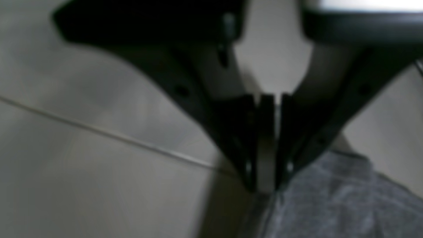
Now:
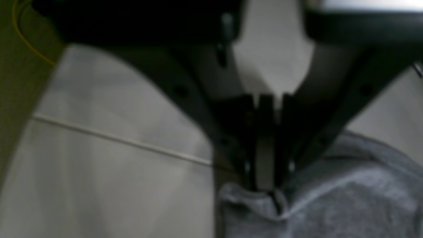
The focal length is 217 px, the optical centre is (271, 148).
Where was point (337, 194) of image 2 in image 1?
hidden
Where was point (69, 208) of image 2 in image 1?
out of view
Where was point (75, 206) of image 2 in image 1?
out of view
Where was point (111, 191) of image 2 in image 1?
out of view
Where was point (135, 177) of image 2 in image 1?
out of view
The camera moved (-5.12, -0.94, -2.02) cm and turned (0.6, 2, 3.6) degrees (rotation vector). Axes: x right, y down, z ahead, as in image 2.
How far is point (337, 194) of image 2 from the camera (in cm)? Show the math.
Same point in image 1: hidden, so can't triangulate
Estimated depth: about 15.4 cm
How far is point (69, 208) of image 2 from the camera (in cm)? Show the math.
Same point in image 1: out of view, so can't triangulate
Estimated depth: about 7.1 cm
